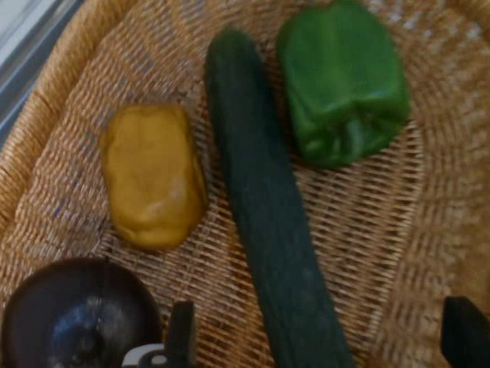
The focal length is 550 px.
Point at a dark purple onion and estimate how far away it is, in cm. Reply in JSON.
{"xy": [75, 322], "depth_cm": 26.7}
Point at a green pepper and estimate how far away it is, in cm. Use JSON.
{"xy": [343, 82], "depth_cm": 29.2}
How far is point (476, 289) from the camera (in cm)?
27.5
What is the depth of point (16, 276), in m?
0.320
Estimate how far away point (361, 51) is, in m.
0.296
